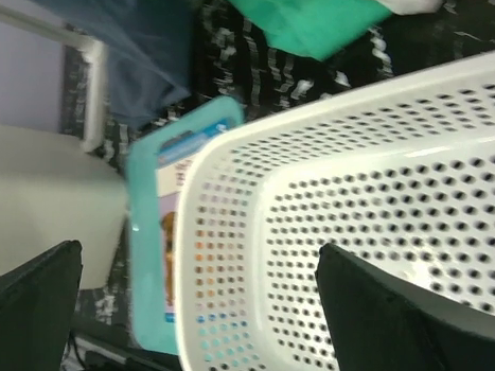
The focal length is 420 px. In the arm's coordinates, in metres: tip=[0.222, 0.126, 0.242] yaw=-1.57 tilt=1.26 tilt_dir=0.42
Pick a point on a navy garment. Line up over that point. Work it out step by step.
Navy garment: at (134, 9)
Spot straight below the gripper: (452, 259)
Offset right in the image ≈ -0.173 m
Offset up in the image ≈ 0.222 m
Image right, in the arm's axes = (cos(yaw), sin(yaw)) = (cos(-1.57), sin(-1.57)) = (0.001, -1.000)
Image up, in the arm's axes = (-sin(yaw), cos(yaw)) = (1.000, 0.001)
Move = offset right * image right + offset up * image up = -0.173 * (0.001, -1.000) + 0.222 * (1.000, 0.001) = (0.222, 0.173) m
Goal = tip + move = (0.222, 0.126) + (0.222, 0.173) = (0.444, 0.299) m
Length of the move = sqrt(0.222^2 + 0.173^2) = 0.281 m
Already lined up (within 0.02 m)? 0.281 >= 0.02, so no
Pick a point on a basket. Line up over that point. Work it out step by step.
Basket: at (409, 172)
Spot straight below the gripper: (452, 259)
Offset right in the image ≈ -0.022 m
Offset up in the image ≈ 0.066 m
Image right, in the arm's axes = (cos(yaw), sin(yaw)) = (cos(-1.57), sin(-1.57)) = (0.001, -1.000)
Image up, in the arm's axes = (-sin(yaw), cos(yaw)) = (1.000, 0.001)
Move = offset right * image right + offset up * image up = -0.022 * (0.001, -1.000) + 0.066 * (1.000, 0.001) = (0.066, 0.022) m
Goal = tip + move = (0.222, 0.126) + (0.066, 0.022) = (0.288, 0.148) m
Length of the move = sqrt(0.066^2 + 0.022^2) = 0.070 m
Already lined up (within 0.02 m)? 0.070 >= 0.02, so no
